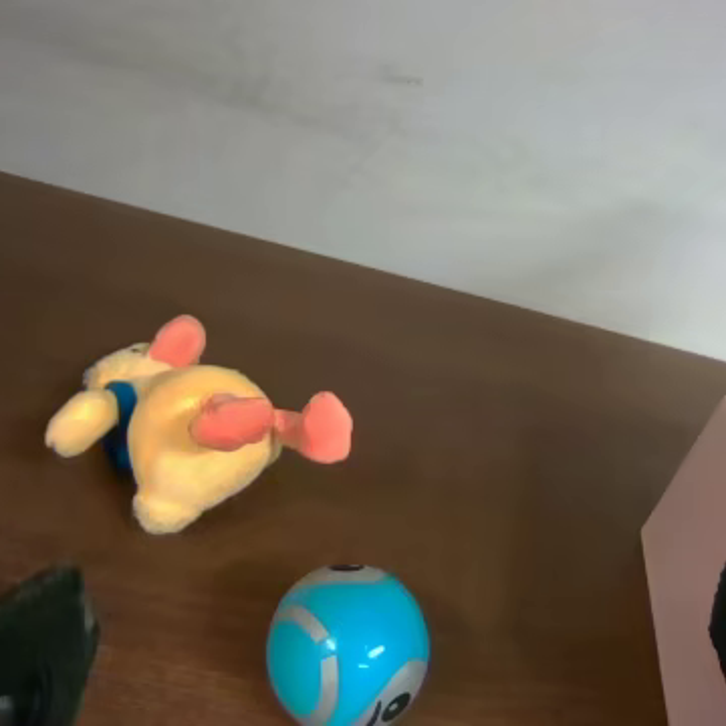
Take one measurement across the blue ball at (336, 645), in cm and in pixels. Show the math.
Real size: about 5.6 cm
Edges: (267, 645), (428, 645)
Size in pixels = 428 - 267 = 161 px
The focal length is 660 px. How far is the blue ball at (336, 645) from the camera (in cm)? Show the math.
Distance = focal length * real size / size in pixels = 660 * 5.6 / 161 = 23.0 cm
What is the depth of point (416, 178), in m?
0.57
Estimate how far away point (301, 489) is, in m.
0.34
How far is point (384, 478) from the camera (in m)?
0.37
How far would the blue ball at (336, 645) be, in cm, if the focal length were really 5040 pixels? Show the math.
Distance = focal length * real size / size in pixels = 5040 * 5.6 / 161 = 175.3 cm
